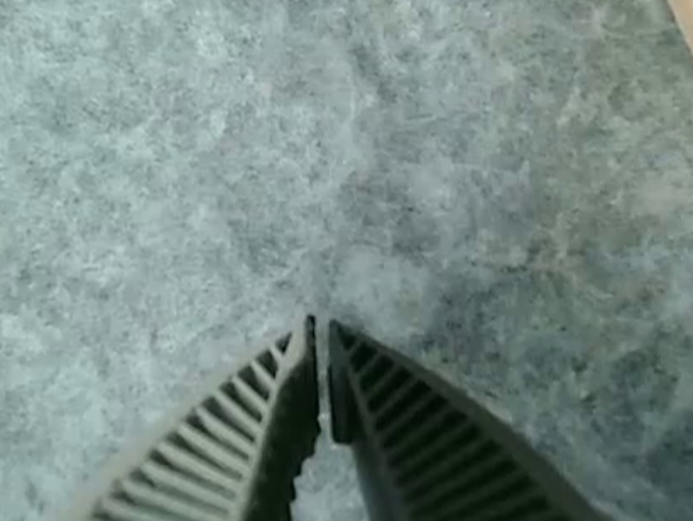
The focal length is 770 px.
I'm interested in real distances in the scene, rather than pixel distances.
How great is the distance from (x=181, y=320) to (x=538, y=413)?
66 millimetres

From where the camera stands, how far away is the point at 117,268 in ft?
0.480

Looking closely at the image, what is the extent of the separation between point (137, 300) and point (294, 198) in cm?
3.5

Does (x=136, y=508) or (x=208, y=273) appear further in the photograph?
(x=208, y=273)

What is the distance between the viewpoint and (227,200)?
145 mm

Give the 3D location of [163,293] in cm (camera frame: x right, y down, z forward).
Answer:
(-3.4, 0.6, 14.4)

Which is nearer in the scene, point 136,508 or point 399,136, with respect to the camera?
point 136,508

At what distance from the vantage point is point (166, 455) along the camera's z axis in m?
0.098

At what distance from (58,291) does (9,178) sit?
0.025m

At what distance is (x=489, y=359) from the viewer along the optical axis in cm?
13.4

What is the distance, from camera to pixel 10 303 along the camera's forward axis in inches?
5.83

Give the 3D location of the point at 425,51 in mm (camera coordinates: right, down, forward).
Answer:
(15, -40, 143)

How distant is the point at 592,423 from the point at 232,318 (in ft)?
0.216

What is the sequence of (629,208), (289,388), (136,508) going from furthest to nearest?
1. (629,208)
2. (289,388)
3. (136,508)

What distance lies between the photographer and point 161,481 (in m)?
0.093

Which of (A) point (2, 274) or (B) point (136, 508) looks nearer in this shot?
(B) point (136, 508)

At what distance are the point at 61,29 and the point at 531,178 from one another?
98 millimetres

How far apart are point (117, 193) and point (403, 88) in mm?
58

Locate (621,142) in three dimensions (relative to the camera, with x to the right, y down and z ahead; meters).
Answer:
(0.049, -0.021, 0.136)

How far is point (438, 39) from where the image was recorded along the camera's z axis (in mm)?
143

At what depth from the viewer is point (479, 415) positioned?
10.2 cm

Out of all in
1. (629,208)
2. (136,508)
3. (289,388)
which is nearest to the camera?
(136,508)

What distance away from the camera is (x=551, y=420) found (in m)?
0.131
